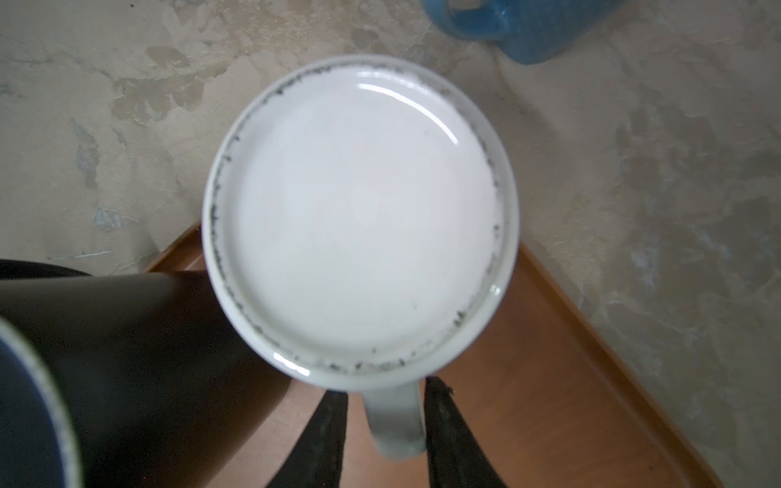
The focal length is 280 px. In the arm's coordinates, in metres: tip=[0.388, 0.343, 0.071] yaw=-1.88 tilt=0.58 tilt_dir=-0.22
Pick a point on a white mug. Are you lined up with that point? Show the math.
White mug: pixel (359, 212)
Spot straight below the gripper: (383, 397)
Gap right in the image ≈ -0.003 m
Gap up in the image ≈ 0.053 m
Image right, in the arm's axes = (cos(yaw), sin(yaw)) = (cos(-1.88), sin(-1.88)) = (-0.304, -0.953)
Image up, in the arm's axes = (-sin(yaw), cos(yaw)) = (0.953, -0.304)
Move = gap right × image right + gap up × image up = -0.003 × (-0.304, -0.953) + 0.053 × (0.953, -0.304) = (0.051, -0.013) m
Target = tip + move = (0.388, 0.343) + (0.051, -0.013) = (0.439, 0.330) m
Distance to move = √(0.051² + (-0.013)²) = 0.053 m
Lined up (within 0.02 m)? 0.053 ≥ 0.02, so no
